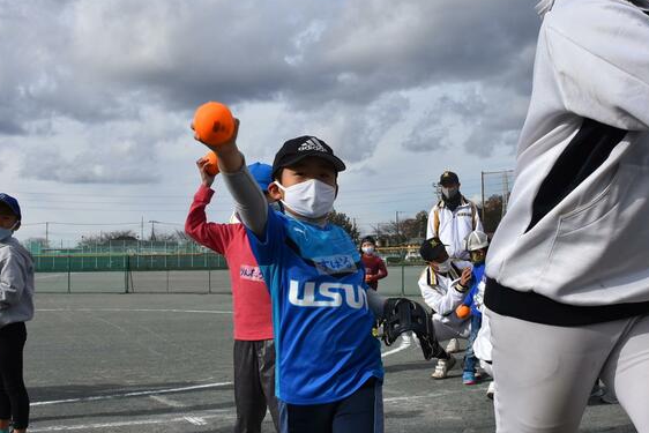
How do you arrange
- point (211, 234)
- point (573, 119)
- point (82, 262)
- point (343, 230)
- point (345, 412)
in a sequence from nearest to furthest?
1. point (573, 119)
2. point (345, 412)
3. point (343, 230)
4. point (211, 234)
5. point (82, 262)

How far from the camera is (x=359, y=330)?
11.4 ft

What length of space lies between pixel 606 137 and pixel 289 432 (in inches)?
77.2

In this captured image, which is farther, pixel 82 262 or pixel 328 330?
pixel 82 262

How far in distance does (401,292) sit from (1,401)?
20.4 meters

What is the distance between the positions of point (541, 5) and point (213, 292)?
27.4 meters

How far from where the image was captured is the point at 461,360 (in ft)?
31.6

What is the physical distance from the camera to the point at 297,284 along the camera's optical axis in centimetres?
348

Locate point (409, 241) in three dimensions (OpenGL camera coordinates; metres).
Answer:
(7.00, -2.09, -65.33)

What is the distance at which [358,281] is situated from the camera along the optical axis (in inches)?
143

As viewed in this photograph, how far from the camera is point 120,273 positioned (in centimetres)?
4329

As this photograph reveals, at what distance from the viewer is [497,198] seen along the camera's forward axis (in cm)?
3367

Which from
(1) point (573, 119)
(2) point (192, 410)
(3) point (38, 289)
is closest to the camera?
(1) point (573, 119)

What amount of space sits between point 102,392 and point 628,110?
24.4 feet

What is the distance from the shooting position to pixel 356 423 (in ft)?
10.7

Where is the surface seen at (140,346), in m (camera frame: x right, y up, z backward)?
(-2.68, -1.90, -12.22)

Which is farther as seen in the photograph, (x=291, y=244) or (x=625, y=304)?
(x=291, y=244)

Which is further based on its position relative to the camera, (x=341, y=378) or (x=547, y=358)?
(x=341, y=378)

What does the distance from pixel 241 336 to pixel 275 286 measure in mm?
1591

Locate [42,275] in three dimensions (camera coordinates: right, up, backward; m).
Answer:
(-15.15, -3.11, -45.24)

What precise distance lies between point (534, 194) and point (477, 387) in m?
6.02

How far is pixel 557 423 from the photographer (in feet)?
7.32

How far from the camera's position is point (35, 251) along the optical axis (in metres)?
48.5
